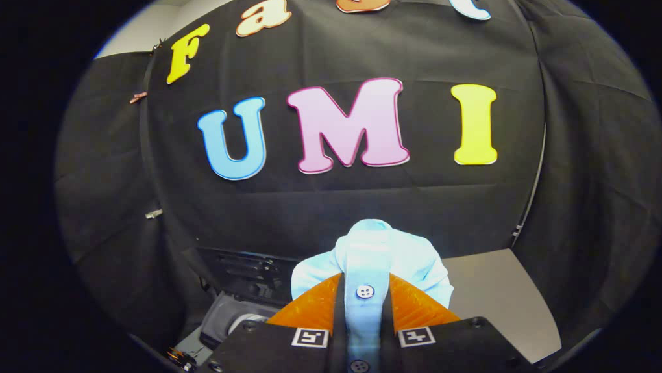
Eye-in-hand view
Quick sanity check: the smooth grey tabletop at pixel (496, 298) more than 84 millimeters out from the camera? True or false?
true
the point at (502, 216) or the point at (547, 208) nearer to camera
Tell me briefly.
the point at (547, 208)
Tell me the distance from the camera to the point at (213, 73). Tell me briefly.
Somewhere near 631 millimeters.
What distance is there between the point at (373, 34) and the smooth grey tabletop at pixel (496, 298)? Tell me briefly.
approx 812 millimeters
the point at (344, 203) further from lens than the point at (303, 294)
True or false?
true
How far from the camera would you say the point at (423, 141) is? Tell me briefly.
Estimated at 572 millimeters.
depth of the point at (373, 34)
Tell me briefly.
Estimated at 490 millimeters.
